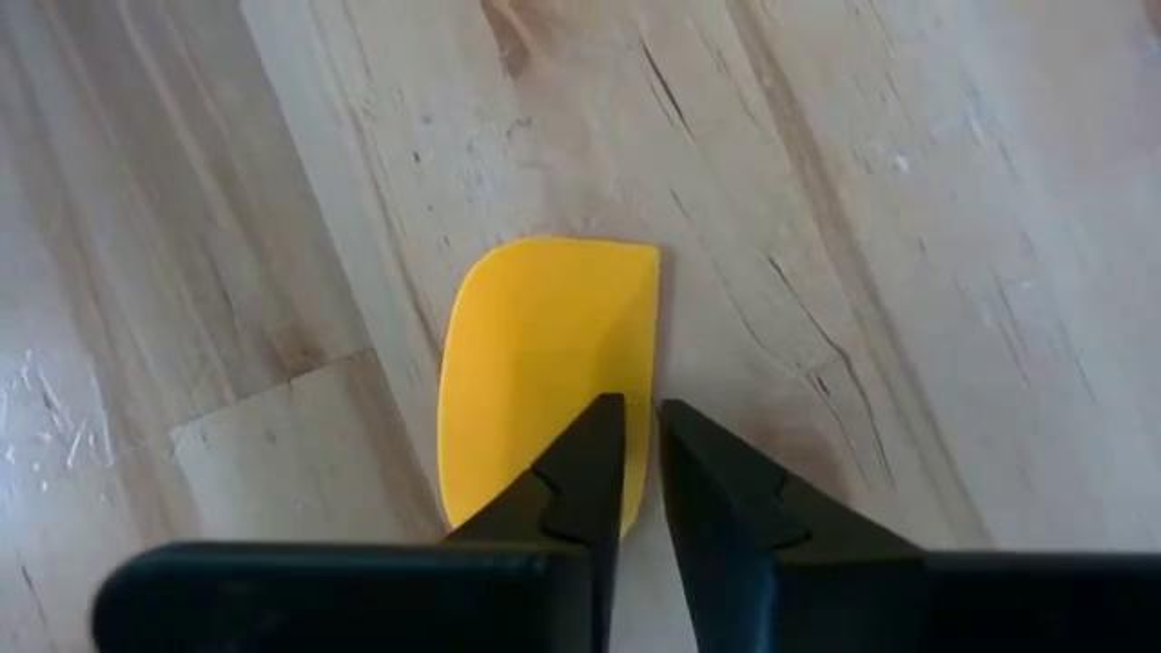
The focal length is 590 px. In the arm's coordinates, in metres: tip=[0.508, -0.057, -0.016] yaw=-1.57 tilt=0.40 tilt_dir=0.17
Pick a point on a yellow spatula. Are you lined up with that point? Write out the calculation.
Yellow spatula: pixel (541, 370)
Going straight down, the gripper lands at: (639, 434)
Offset right in the image ≈ -0.017 m
Offset up in the image ≈ 0.012 m
Image right, in the arm's axes = (cos(yaw), sin(yaw)) = (cos(-1.57), sin(-1.57)) = (0.001, -1.000)
Image up, in the arm's axes = (-sin(yaw), cos(yaw)) = (1.000, 0.001)
Move = offset right × image right + offset up × image up = -0.017 × (0.001, -1.000) + 0.012 × (1.000, 0.001) = (0.012, 0.017) m
New position = tip + move = (0.508, -0.057) + (0.012, 0.017) = (0.520, -0.040) m
Length of the move = √(0.012² + 0.017²) = 0.021 m
Lined up (within 0.02 m)? 0.021 ≥ 0.02, so no
